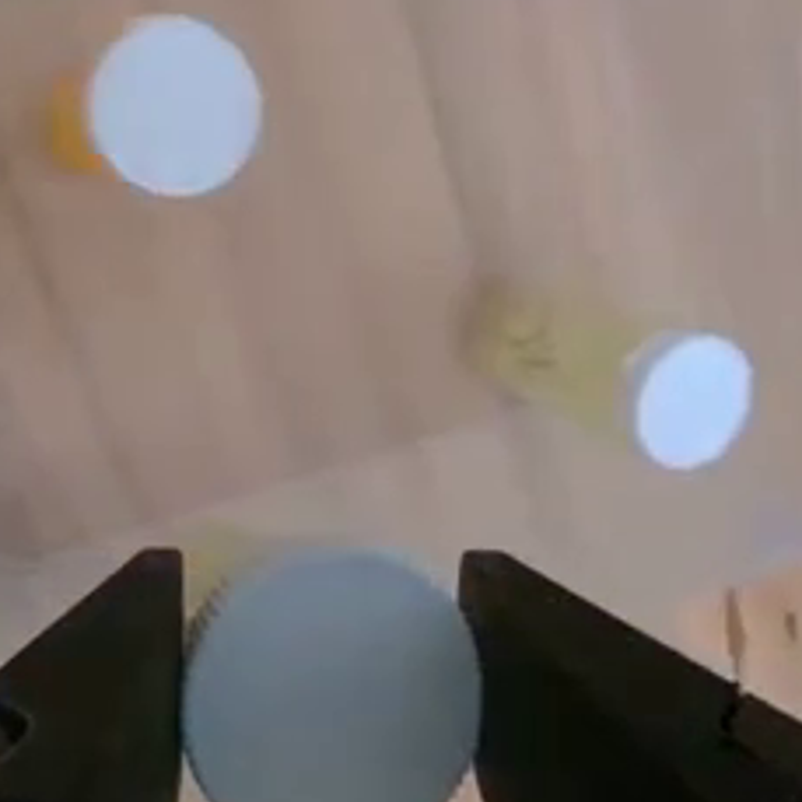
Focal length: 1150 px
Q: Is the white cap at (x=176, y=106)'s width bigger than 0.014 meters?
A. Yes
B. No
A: A
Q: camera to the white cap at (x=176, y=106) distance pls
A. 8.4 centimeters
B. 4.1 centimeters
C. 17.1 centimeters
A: C
